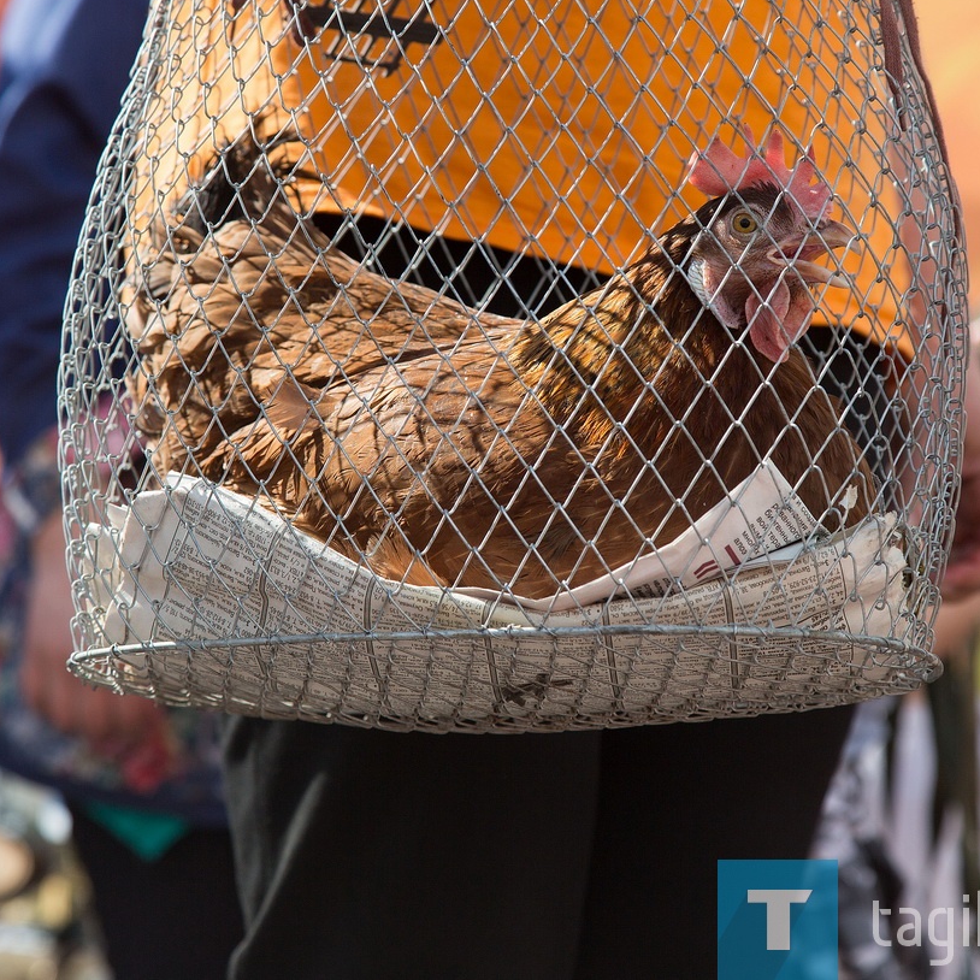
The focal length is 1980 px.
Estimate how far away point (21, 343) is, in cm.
123.7
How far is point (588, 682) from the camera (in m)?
0.82
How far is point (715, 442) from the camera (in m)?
0.86
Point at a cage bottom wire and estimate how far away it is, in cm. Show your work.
Location: (515, 676)
Endpoints: (82, 676), (937, 669)
Apparent size = sqrt((937 - 82)**2 + (676 - 669)**2) = 855 px
Actual size ~ 36.0 cm
Depth = focal length * actual size / apparent size = 1980 * 36.0 / 855 = 83.4 cm
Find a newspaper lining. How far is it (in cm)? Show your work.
Location: (497, 635)
Endpoints: (88, 610), (895, 617)
Apparent size = sqrt((895 - 88)**2 + (617 - 610)**2) = 807 px
Actual size ~ 33.4 cm
Depth = focal length * actual size / apparent size = 1980 * 33.4 / 807 = 81.9 cm
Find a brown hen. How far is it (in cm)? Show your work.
Location: (503, 395)
Endpoints: (142, 413), (810, 377)
Apparent size = sqrt((810 - 142)**2 + (413 - 377)**2) = 669 px
Actual size ~ 29.3 cm
Depth = focal length * actual size / apparent size = 1980 * 29.3 / 669 = 86.7 cm
